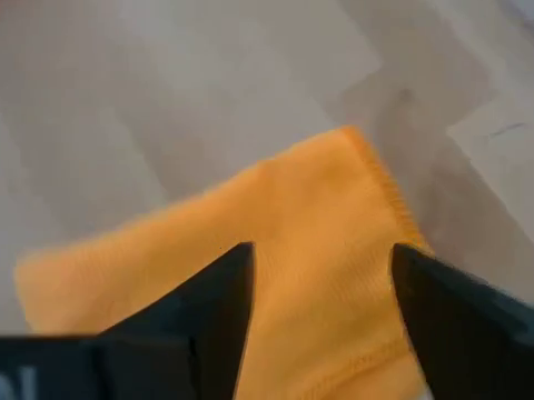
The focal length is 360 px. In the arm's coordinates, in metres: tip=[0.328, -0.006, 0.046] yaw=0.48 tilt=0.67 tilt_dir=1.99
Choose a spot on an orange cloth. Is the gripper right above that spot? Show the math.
Orange cloth: at (313, 205)
Going straight down, the gripper lands at: (312, 278)
Offset right in the picture ≈ 0.001 m
Offset up in the picture ≈ 0.034 m
Picture right, in the arm's axes = (cos(yaw), sin(yaw)) = (cos(0.48), sin(0.48)) = (0.887, 0.462)
Picture up, in the arm's axes = (-sin(yaw), cos(yaw)) = (-0.462, 0.887)
Move = offset right × picture right + offset up × picture up = 0.001 × (0.887, 0.462) + 0.034 × (-0.462, 0.887) = (-0.015, 0.031) m
Goal = tip + move = (0.328, -0.006) + (-0.015, 0.031) = (0.313, 0.025) m
Length of the move = √((-0.015)² + 0.031²) = 0.034 m
Lined up (within 0.02 m)? 0.034 ≥ 0.02, so no
